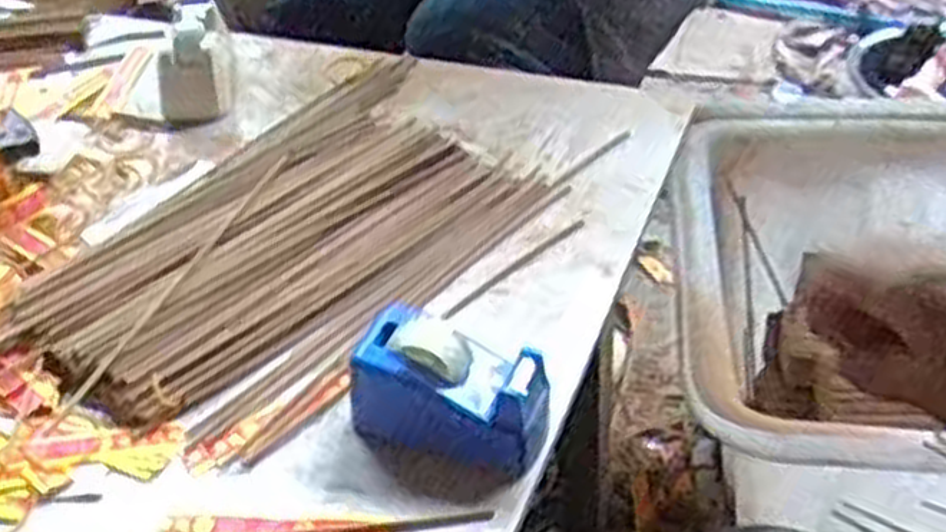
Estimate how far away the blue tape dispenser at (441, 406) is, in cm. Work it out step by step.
Edge pixels: (350, 362), (549, 414)
Physical size ≈ 10.8 cm
Size in the image = √((549 - 350)² + (414 - 362)²) = 206 px
Focal length ≈ 1120 px
Depth = focal length × physical size / size in the image = 1120 × 10.8 / 206 = 58.7 cm
